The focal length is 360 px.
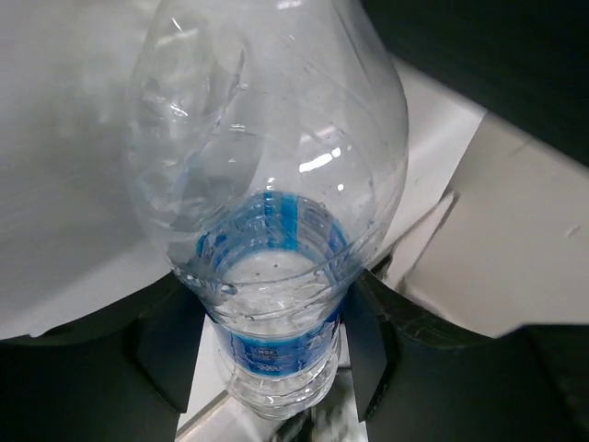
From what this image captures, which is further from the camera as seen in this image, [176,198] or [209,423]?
[209,423]

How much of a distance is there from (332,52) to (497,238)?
1.999 feet

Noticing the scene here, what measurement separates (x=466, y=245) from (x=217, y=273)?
70.1cm

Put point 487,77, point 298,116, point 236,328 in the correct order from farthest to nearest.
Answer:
point 298,116
point 487,77
point 236,328

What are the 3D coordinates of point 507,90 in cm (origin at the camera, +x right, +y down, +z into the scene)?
(8.5, -5.2, 13.8)

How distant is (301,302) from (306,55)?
0.379 feet

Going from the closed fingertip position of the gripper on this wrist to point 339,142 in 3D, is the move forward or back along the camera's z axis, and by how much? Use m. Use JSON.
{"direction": "forward", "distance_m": 0.081}

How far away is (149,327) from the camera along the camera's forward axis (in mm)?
85

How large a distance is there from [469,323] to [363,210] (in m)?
0.617

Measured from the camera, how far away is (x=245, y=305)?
11.0 cm

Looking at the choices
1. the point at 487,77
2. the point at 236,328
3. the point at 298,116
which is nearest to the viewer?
the point at 236,328

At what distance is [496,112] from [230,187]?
12.2cm

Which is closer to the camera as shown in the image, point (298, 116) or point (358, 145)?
point (298, 116)

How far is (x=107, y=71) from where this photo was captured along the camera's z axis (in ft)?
0.348

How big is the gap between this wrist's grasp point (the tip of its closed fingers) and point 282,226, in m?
0.028

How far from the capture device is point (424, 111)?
31.4cm

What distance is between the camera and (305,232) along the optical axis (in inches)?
5.05

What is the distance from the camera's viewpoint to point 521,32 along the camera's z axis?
12.2 centimetres

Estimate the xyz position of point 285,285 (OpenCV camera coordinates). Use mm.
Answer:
(-1, 18, 108)

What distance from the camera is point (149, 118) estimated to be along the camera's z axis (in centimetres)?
12.5

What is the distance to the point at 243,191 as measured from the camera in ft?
0.611

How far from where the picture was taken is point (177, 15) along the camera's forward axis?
11.2cm

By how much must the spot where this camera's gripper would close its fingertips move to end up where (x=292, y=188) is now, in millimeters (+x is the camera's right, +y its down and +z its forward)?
(8, -39, 70)

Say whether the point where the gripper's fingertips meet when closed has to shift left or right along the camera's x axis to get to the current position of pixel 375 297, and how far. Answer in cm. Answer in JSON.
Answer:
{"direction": "right", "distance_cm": 2.9}

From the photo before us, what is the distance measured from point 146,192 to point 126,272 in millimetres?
43

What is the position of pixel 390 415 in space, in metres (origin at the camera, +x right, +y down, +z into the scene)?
(0.021, 0.038, 0.072)

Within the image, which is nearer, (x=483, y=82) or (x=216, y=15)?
(x=216, y=15)
